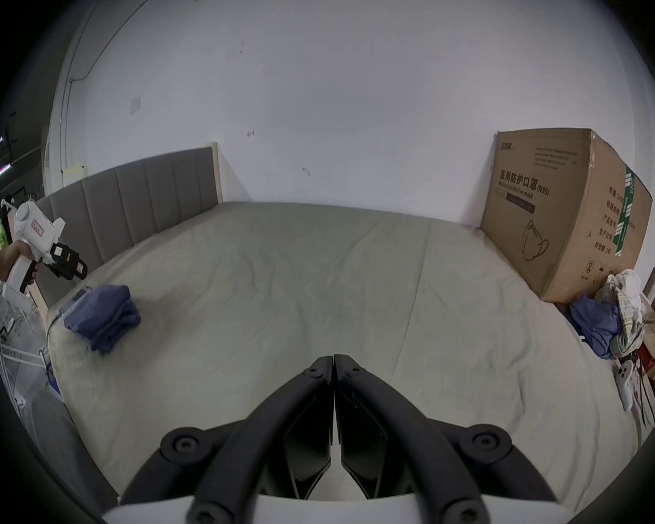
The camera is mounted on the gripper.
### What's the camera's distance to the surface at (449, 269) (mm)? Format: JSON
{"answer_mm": 514}

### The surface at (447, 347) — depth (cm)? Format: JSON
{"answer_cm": 29.6}

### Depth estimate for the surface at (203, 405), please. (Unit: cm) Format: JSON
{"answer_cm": 20.8}

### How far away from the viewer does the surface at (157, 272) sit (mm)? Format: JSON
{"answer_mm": 488}

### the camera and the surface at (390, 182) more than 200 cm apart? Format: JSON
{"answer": false}

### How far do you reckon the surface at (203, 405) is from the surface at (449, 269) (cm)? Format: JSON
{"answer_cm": 61.2}

